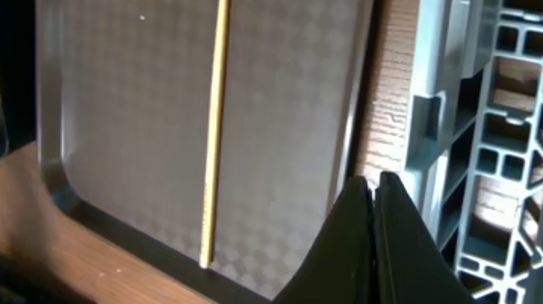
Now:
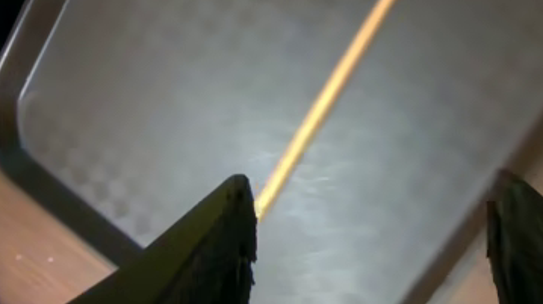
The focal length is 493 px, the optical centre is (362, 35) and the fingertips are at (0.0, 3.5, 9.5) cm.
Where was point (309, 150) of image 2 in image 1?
[223, 133]
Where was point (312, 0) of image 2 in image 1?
[188, 20]
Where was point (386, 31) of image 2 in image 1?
[233, 23]
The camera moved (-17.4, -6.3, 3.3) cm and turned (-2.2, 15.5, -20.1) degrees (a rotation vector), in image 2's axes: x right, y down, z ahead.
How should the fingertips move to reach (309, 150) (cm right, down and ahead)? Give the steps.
Same point in image 1: (223, 133)
Lens distortion: small
Corrected for the turn = (223, 133) rotated by (2.2, -15.5, 20.1) degrees = (40, 40)
Disparity in x = 40 - 309 = -269 px
Pixels from centre = 40 - 362 = -322 px
Depth = (focal length * move right - pixels from centre * move ahead) / disparity = (493 * (-17.4) - (-322) * 3.3) / (-269) = (-8578.2 - (-1062.6)) / (-269) = -7515.6 / (-269) = 27.9 cm
Right of the camera = (x - centre x) * depth / focal length = (309 - 362) * 27.9 / 493 = -3.0 cm
Down from the camera = (y - centre y) * depth / focal length = (150 - 35) * 27.9 / 493 = 6.5 cm
Offset = (right, down, depth) - fingertips = (-3.0, 6.5, 27.9) - (0.0, 3.5, 9.5) = (-3.0, 3.0, 18.4) cm
Is that point where the fingertips would close? no
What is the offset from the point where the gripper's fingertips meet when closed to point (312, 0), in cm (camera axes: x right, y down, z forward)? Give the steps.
Same point in image 1: (188, 20)
Lens distortion: small
Corrected for the turn = (188, 20) rotated by (2.2, -15.5, 20.1) degrees = (42, -96)
Disparity in x = 42 - 312 = -270 px
Pixels from centre = 42 - 362 = -320 px
Depth = (focal length * move right - pixels from centre * move ahead) / disparity = (493 * (-17.4) - (-320) * 3.3) / (-270) = (-8578.2 - (-1056)) / (-270) = -7522.2 / (-270) = 27.9 cm
Right of the camera = (x - centre x) * depth / focal length = (312 - 362) * 27.9 / 493 = -2.8 cm
Down from the camera = (y - centre y) * depth / focal length = (0 - 35) * 27.9 / 493 = -2.0 cm
Offset = (right, down, depth) - fingertips = (-2.8, -2.0, 27.9) - (0.0, 3.5, 9.5) = (-2.8, -5.5, 18.4) cm
Is that point where the fingertips would close? no
